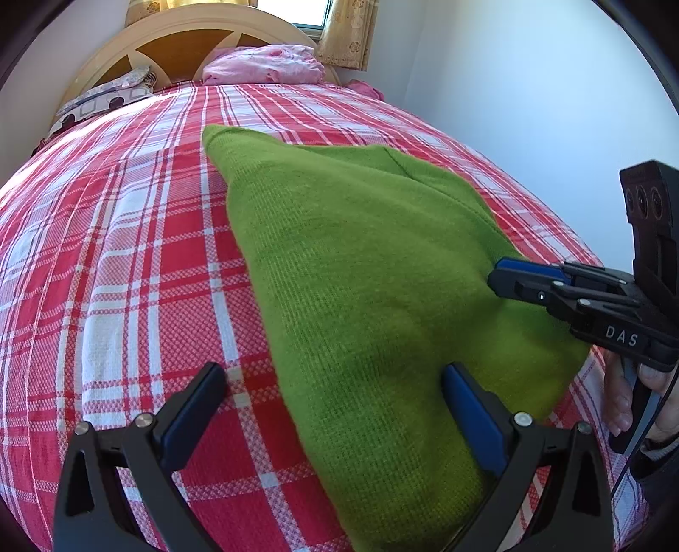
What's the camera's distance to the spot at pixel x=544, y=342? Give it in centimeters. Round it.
13 centimeters

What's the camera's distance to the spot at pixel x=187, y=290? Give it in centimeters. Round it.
13 centimeters

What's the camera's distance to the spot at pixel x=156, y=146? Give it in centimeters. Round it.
27 centimeters

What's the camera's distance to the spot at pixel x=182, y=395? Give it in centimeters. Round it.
8 centimeters

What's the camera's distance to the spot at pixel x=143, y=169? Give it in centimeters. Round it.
22 centimeters

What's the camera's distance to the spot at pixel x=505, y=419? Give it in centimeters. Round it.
6 centimeters

